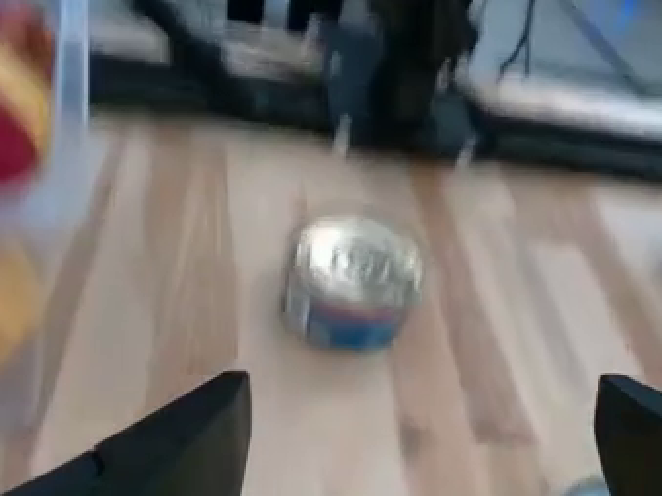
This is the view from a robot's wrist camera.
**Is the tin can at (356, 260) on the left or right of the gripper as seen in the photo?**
Easy: left.

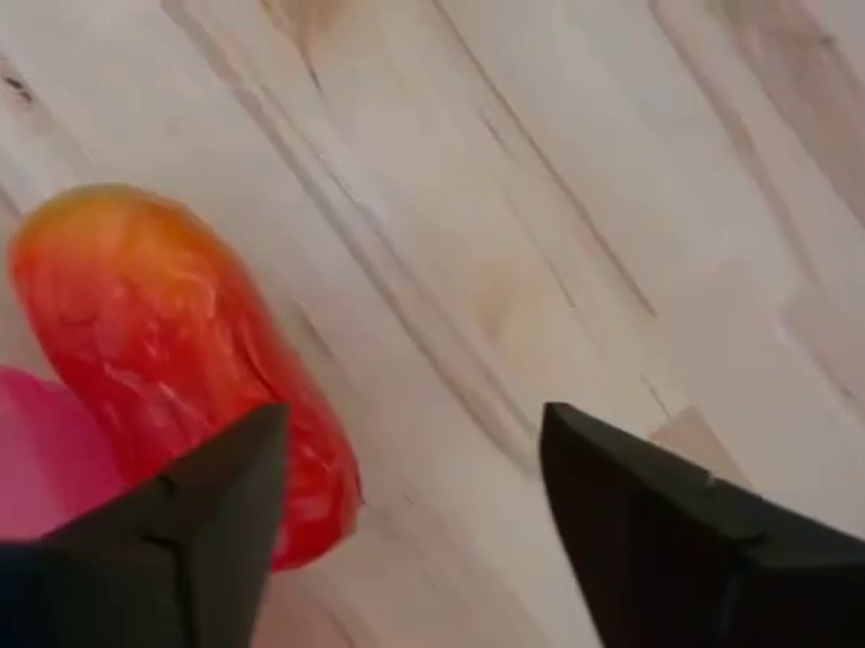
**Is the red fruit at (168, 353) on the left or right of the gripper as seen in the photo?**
Easy: left.

